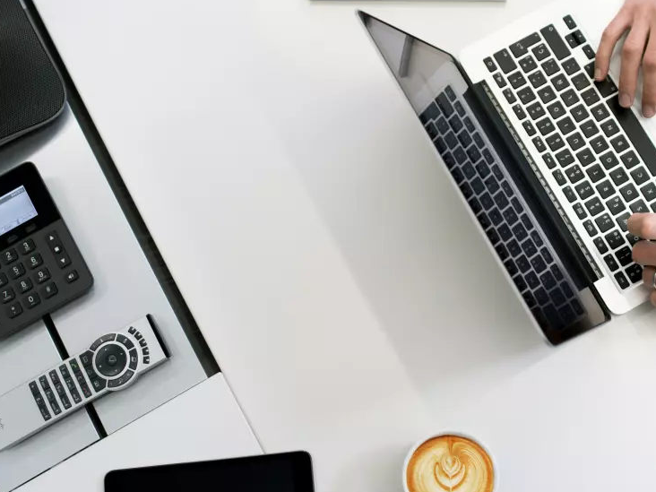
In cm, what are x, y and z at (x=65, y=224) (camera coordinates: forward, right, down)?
(87, -30, -2)

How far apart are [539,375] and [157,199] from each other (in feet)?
1.53

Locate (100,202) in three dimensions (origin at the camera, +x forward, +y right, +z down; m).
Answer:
(0.88, -0.26, -0.05)

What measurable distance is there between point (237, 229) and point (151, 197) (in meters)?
0.11

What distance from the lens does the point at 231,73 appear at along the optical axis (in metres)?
0.88

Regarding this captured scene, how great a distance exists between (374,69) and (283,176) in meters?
0.16

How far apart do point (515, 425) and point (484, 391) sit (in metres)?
0.05

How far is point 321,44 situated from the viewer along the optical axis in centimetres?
87

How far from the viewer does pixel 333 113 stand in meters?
0.85

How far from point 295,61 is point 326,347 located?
0.34 meters

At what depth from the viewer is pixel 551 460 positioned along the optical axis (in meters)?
0.75

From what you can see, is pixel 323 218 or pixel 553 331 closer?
pixel 553 331

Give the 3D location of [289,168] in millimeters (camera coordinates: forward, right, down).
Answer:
(844, -43, -89)

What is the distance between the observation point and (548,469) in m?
0.75

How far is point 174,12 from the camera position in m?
0.90

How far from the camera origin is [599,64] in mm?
753

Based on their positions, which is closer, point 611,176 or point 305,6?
point 611,176

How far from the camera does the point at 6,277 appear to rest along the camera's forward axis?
0.86 meters

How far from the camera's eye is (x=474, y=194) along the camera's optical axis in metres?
0.72

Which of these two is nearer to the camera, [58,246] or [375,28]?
[375,28]

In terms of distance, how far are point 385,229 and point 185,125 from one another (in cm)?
27
